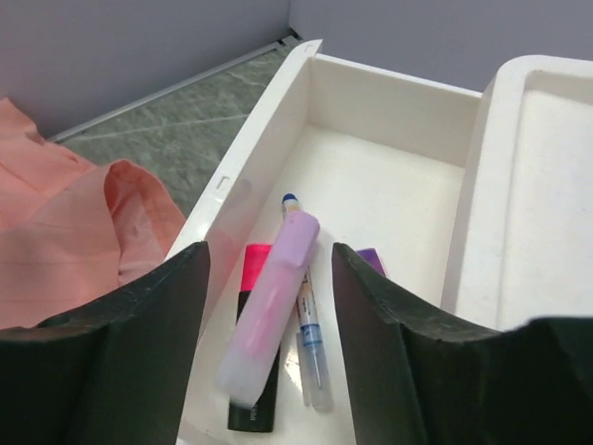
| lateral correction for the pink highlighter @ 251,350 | left |
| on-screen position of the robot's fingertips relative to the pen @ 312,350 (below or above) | above |
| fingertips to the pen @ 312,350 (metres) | 0.10 |
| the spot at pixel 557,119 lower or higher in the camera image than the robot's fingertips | higher |
